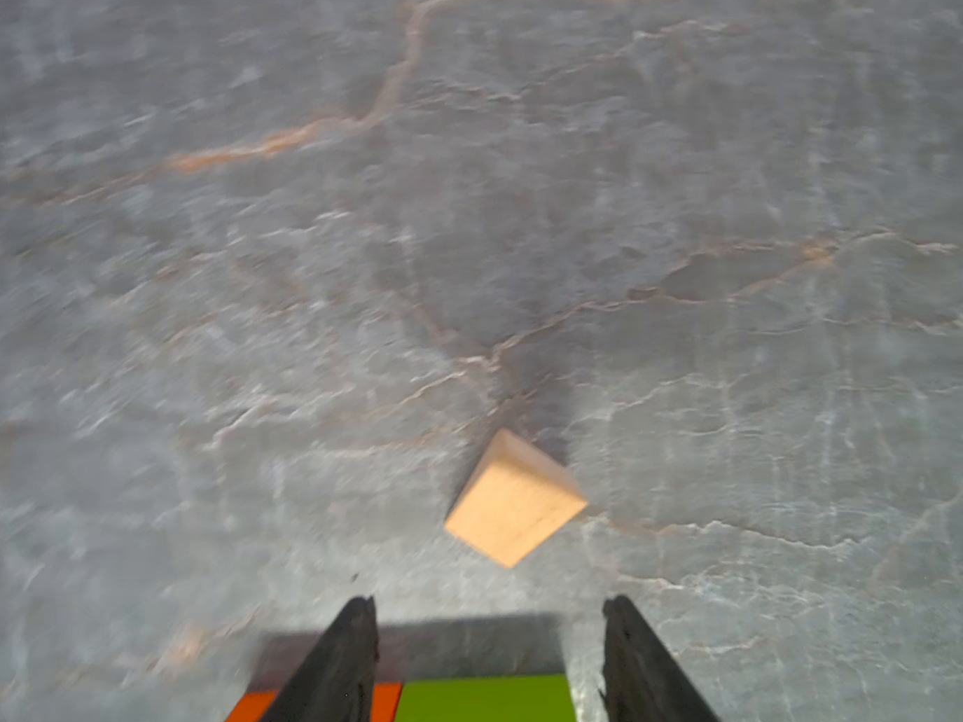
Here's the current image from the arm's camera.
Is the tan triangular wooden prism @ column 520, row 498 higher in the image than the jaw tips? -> yes
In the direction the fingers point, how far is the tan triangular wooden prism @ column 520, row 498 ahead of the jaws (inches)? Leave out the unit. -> 2.2
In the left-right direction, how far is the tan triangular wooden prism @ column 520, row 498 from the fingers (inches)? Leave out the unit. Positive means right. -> 0.4
